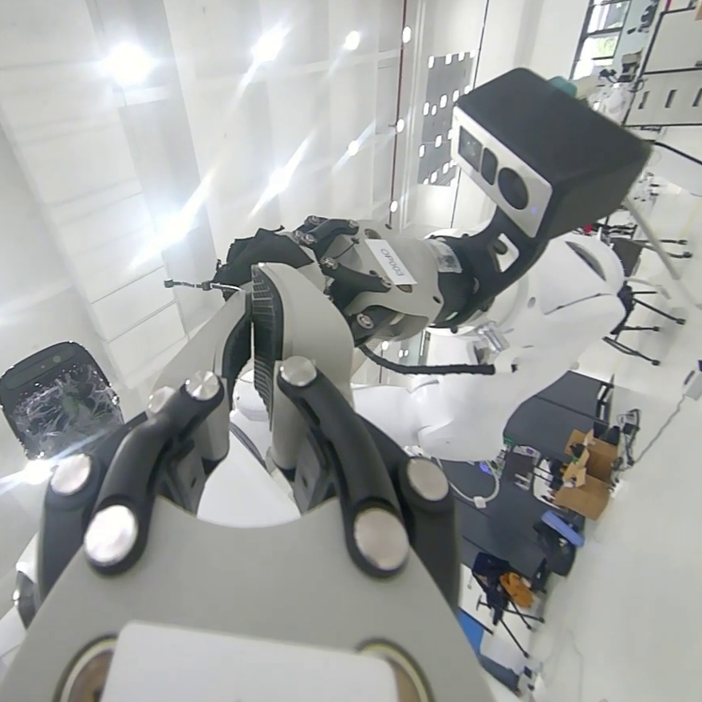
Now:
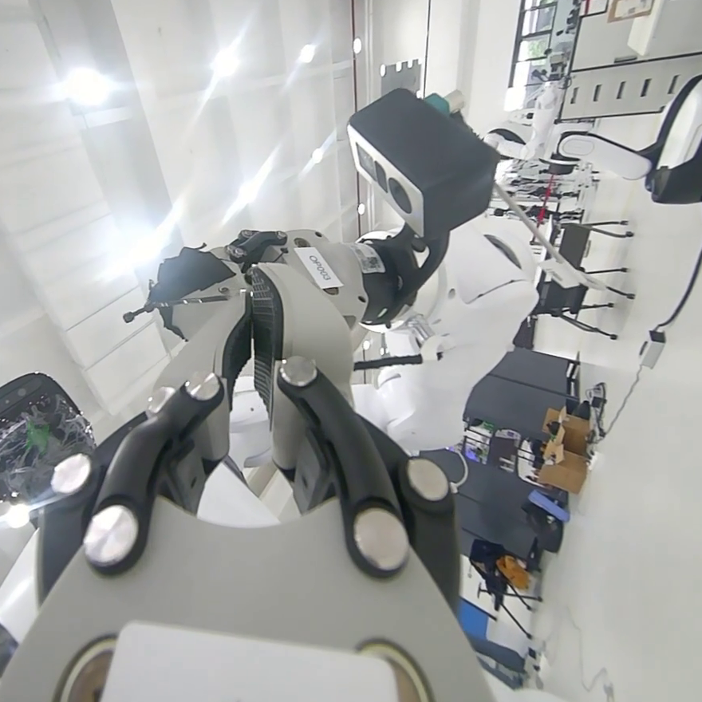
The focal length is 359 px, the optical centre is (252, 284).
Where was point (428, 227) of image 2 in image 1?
[545, 226]
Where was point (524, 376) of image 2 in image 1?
[554, 395]
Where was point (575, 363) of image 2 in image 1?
[608, 386]
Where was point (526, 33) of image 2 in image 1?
[592, 29]
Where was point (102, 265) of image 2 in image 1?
[130, 242]
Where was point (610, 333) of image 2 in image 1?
[652, 359]
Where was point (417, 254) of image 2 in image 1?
[499, 257]
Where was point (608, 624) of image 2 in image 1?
[613, 653]
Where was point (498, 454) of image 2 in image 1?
[514, 470]
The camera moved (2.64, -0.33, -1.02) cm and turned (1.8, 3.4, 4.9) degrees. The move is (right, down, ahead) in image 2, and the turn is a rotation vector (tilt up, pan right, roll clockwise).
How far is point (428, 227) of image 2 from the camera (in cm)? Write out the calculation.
Same point in image 1: (545, 226)
Lens distortion: small
With the camera's turn undone = (545, 226) rotated by (-1.8, -3.4, -4.9) degrees = (505, 217)
Shift in x = 505 - 428 = 77 px
Pixels from centre = 505 - 252 = 253 px
Depth = (focal length * move right - pixels from centre * move ahead) / shift = (359 * 2.64 - 253 * (-1.02)) / 77 = (947.76 - (-258.06)) / 77 = 1205.82 / 77 = 15.7 cm
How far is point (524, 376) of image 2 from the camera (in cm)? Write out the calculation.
Same point in image 1: (554, 395)
Lens distortion: small
With the camera's turn undone = (554, 395) rotated by (-1.8, -3.4, -4.9) degrees = (530, 377)
Shift in x = 530 - 524 = 6 px, too small to triangulate
Estimated depth: about 439.7 cm
